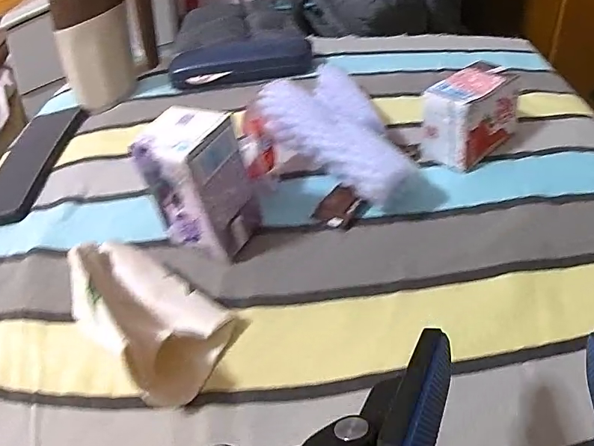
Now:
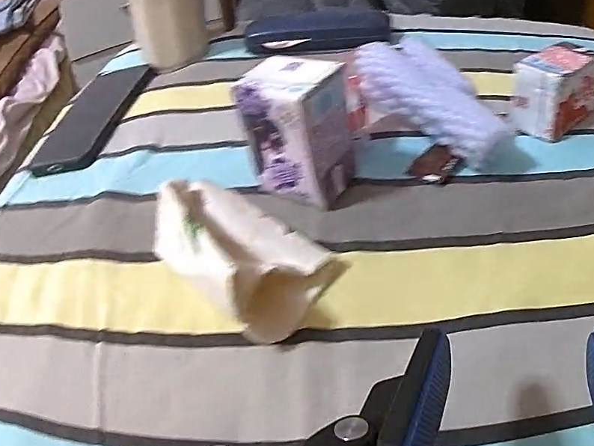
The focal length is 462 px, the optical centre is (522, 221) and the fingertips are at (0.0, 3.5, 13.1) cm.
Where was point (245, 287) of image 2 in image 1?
[146, 355]
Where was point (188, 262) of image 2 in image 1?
[92, 331]
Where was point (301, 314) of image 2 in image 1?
[203, 376]
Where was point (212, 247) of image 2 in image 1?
[108, 318]
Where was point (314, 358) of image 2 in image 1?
[216, 422]
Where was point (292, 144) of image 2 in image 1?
[188, 201]
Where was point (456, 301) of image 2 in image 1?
[352, 358]
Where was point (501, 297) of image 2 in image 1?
[399, 352]
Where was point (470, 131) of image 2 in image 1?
[367, 172]
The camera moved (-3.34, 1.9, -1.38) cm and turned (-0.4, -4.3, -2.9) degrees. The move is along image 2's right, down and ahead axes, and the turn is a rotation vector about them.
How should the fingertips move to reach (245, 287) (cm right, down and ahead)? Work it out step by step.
Match in image 1: (146, 355)
Lens distortion: too large to triangulate
Estimated depth ≈ 15.6 cm
Right of the camera ≈ -10.9 cm
Down from the camera ≈ 2.6 cm
Offset = (right, down, depth) - fingertips = (-10.9, 2.6, 15.6) - (0.0, 3.5, 13.1) = (-10.9, -0.9, 2.5) cm
Between the fingers? no
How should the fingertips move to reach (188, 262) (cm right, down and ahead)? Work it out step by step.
Match in image 1: (92, 331)
Lens distortion: too large to triangulate
Estimated depth ≈ 15.0 cm
Right of the camera ≈ -13.5 cm
Down from the camera ≈ 1.7 cm
Offset = (right, down, depth) - fingertips = (-13.5, 1.7, 15.0) - (0.0, 3.5, 13.1) = (-13.5, -1.8, 1.9) cm
Between the fingers? no
